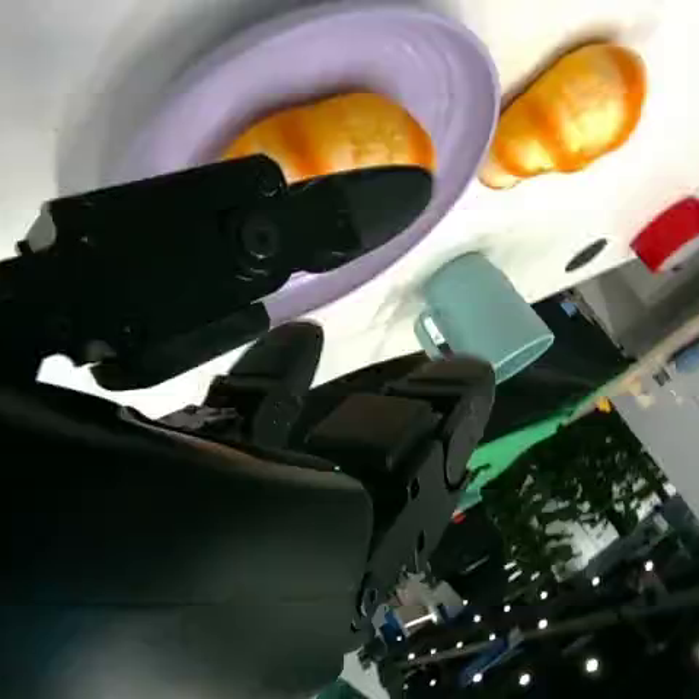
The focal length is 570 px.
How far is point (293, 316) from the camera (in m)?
0.342
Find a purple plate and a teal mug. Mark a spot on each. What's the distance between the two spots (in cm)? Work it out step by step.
Purple plate: pixel (437, 72), depth ≈ 25.5 cm
Teal mug: pixel (485, 324), depth ≈ 45.2 cm
Offset in the image plane ≈ 11.7 cm
Depth offset = 45.2 - 25.5 = 19.7 cm
Distance = √(offset in the image plane² + depth offset²) = √(11.7² + 19.7²) = 22.9 cm
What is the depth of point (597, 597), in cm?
462.7
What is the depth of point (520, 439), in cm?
111.8
